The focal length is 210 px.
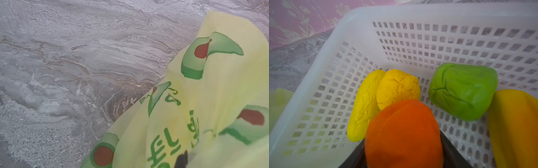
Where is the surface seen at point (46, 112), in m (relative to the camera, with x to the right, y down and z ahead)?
(-0.107, 0.030, 0.320)

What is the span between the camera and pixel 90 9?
1.311 ft

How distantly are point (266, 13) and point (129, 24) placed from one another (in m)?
0.311

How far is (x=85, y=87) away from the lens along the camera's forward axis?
1.096 ft

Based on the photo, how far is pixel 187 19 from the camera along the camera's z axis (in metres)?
0.395

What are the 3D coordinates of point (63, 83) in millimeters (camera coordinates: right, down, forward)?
(-95, -5, 337)

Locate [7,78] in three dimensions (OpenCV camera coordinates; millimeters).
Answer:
(-164, -13, 342)

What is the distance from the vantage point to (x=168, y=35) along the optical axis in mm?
377

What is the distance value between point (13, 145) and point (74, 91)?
0.270ft

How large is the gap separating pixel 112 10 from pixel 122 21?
0.031m

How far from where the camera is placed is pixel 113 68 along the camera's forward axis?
1.143 feet

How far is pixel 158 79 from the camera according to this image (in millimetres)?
339

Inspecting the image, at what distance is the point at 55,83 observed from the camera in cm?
33.7

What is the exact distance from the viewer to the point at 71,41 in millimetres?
368

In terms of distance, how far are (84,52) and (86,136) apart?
0.402 ft

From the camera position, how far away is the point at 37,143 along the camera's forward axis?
11.99 inches

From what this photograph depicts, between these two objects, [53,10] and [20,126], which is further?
[53,10]

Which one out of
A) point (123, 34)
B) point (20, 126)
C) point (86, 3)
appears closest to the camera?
point (20, 126)

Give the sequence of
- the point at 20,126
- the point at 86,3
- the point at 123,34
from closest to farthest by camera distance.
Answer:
the point at 20,126 → the point at 123,34 → the point at 86,3

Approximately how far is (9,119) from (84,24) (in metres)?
0.163

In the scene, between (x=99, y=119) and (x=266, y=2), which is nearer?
(x=99, y=119)

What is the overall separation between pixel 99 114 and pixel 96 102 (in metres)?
0.016

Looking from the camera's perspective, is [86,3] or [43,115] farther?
[86,3]
